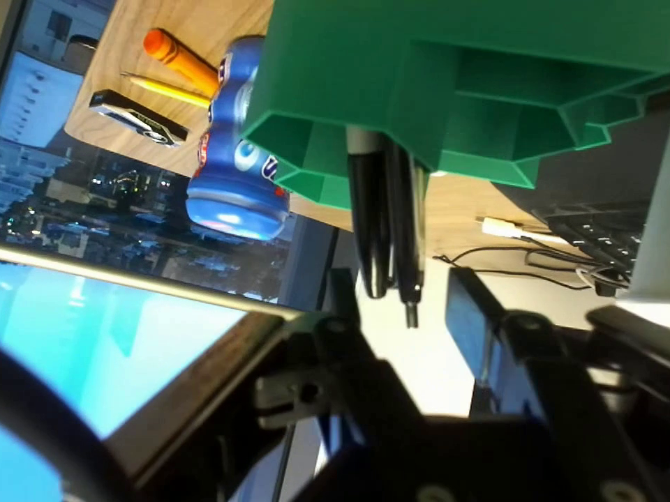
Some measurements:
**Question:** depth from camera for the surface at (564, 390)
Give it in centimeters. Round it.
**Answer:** Roughly 10 centimeters

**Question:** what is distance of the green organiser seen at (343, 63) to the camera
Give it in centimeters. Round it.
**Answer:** Roughly 12 centimeters

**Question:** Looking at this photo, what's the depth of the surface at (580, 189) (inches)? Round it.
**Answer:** Roughly 12 inches

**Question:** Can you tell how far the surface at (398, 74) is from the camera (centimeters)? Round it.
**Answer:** Roughly 12 centimeters

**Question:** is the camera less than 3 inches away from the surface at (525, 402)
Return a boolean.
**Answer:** False

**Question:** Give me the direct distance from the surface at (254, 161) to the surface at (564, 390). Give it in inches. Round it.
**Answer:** Roughly 8 inches

